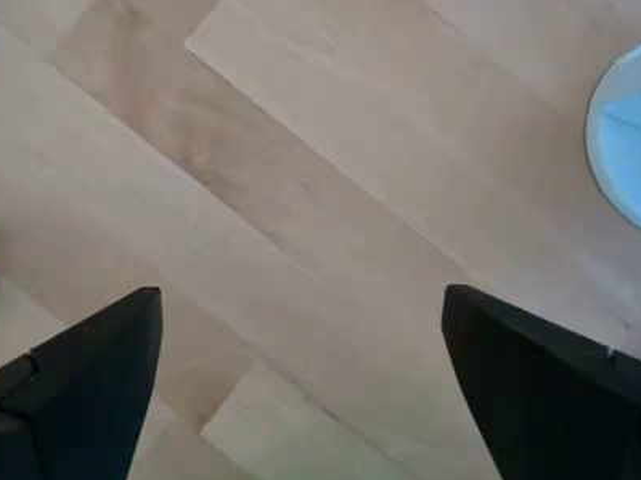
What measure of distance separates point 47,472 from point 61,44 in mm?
237

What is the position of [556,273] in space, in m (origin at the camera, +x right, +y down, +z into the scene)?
(0.116, 0.016, 0.275)

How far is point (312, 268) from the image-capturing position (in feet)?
0.840

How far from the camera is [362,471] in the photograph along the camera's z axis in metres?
0.258

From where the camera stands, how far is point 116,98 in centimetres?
24.2

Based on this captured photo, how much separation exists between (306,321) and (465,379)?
0.157 meters

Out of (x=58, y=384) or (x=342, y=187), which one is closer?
(x=58, y=384)

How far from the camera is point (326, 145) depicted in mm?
258

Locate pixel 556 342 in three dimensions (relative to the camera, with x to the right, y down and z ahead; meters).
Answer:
(0.035, 0.015, 0.082)

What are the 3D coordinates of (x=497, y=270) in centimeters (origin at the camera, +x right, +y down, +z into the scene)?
(8.6, 1.5, 27.0)

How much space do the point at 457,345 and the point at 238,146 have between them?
0.567ft

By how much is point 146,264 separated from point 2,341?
0.077 meters

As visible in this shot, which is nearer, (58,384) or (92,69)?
(58,384)

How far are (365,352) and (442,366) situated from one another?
3.9 cm

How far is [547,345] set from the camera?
8.1 centimetres

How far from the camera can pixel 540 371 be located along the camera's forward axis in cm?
8.0

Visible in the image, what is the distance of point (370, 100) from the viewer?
26.1 cm

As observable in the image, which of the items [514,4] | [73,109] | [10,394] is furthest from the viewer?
[514,4]

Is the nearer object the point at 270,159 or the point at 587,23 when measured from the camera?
the point at 270,159

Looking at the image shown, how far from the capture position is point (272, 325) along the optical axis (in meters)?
0.253

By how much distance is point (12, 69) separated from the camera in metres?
0.235

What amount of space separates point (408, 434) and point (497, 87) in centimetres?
17.7

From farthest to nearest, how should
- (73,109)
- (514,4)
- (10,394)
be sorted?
(514,4) > (73,109) > (10,394)
